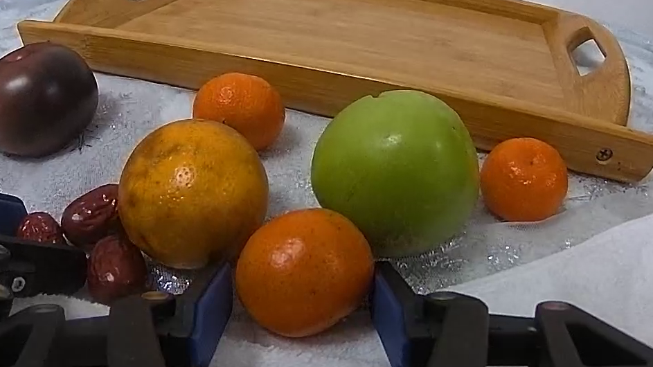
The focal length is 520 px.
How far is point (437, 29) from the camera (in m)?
0.371
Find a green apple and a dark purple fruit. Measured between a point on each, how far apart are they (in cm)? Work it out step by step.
Green apple: at (392, 163), depth ≈ 15.8 cm
Dark purple fruit: at (34, 97), depth ≈ 21.3 cm
Offset in the image plane ≈ 15.1 cm
Depth offset = 21.3 - 15.8 = 5.5 cm
Total distance = √(offset in the image plane² + depth offset²) = √(15.1² + 5.5²) = 16.1 cm
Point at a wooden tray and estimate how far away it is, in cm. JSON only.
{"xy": [331, 35], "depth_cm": 34.4}
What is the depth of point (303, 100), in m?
0.256
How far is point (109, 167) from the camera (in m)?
0.221
